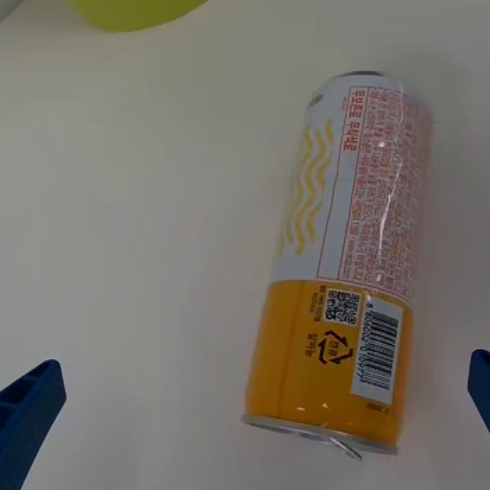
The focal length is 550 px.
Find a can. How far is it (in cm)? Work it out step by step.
Position in the image: (348, 269)
Opposite edges: (318, 438), (379, 74)
Apparent span = sqrt((379 - 318)**2 + (438 - 74)**2) = 369 px
Real span ~ 13.2 cm
Depth = focal length * real span / apparent span = 550 * 13.2 / 369 = 19.7 cm
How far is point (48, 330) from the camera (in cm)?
27.7
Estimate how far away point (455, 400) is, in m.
0.190
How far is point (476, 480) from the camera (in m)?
0.176
